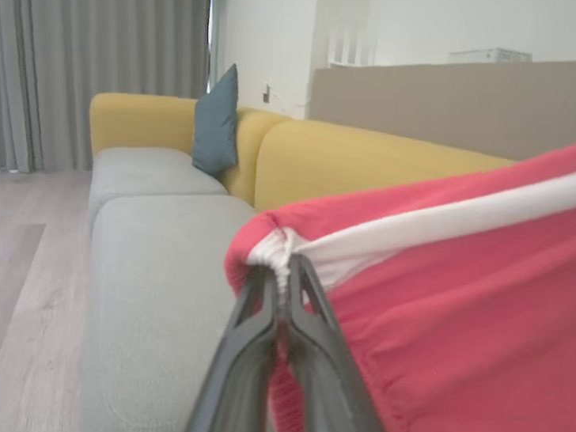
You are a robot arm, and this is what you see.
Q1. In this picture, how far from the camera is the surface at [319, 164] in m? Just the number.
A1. 1.14

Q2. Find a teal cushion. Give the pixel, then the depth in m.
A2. [216, 122], 1.80 m

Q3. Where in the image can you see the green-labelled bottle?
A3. can't see any green-labelled bottle

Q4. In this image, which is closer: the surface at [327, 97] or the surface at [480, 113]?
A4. surface at [480, 113]

